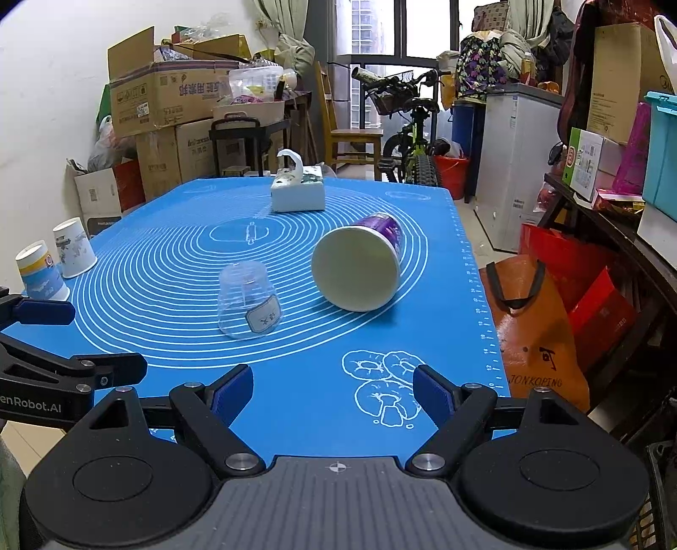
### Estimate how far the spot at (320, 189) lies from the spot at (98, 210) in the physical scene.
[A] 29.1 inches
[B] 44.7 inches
B

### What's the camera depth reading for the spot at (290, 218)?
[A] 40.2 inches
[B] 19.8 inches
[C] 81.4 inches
B

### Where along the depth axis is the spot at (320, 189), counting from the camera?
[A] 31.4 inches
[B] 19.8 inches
B

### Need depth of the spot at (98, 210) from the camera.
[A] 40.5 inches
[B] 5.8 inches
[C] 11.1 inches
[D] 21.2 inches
A

